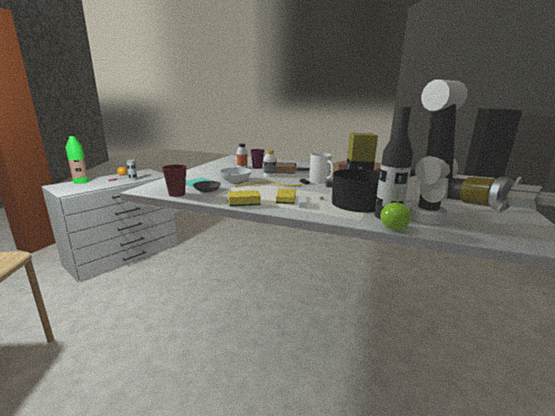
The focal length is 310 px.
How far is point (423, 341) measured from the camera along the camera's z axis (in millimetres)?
1492

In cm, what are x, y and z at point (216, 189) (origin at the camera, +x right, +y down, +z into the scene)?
(-21.2, -6.5, 106.0)

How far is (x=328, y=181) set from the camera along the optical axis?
115.0cm

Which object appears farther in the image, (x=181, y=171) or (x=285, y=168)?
(x=285, y=168)

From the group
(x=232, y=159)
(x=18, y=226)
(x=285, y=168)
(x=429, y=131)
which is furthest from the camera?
(x=18, y=226)

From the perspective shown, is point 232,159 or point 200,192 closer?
point 200,192

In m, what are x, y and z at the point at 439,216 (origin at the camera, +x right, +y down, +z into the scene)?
(0.431, 0.022, 0.814)

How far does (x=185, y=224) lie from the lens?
2766 millimetres

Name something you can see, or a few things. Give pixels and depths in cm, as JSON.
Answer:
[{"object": "bottle", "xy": [395, 165], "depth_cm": 79.3}, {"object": "pot", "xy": [356, 191], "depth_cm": 88.4}, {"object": "bowl", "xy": [235, 178], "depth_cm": 114.9}, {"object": "sponge", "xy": [285, 196], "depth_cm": 95.8}]

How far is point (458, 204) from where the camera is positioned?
100.0 cm

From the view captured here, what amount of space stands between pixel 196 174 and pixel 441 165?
36.48 inches

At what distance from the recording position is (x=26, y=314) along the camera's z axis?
5.294 feet

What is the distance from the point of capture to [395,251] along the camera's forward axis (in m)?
2.361

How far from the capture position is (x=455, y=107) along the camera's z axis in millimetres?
757

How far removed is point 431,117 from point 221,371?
1241mm

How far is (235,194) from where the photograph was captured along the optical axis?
0.942 m

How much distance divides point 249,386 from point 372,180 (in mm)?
949

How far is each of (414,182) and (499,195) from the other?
23.16 inches
